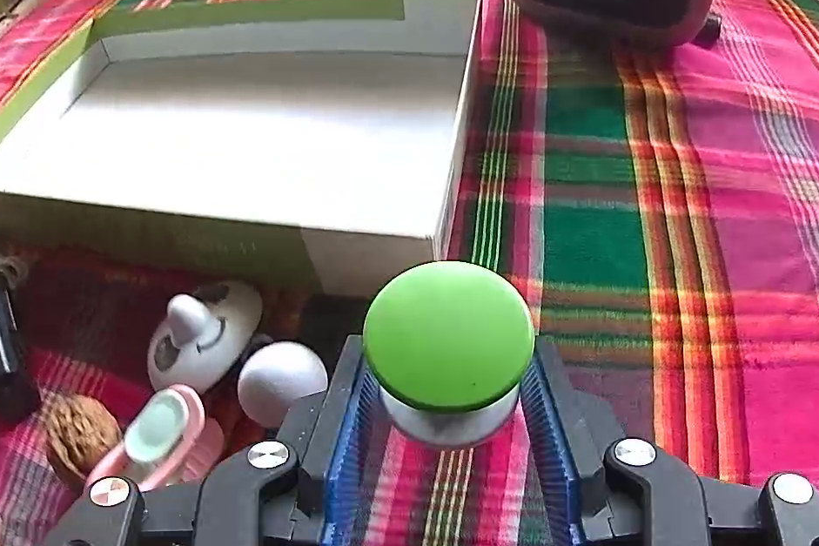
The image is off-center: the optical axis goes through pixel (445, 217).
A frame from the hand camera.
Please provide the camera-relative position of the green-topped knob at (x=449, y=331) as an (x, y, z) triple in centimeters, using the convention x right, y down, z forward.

0.1, 2.2, 10.4

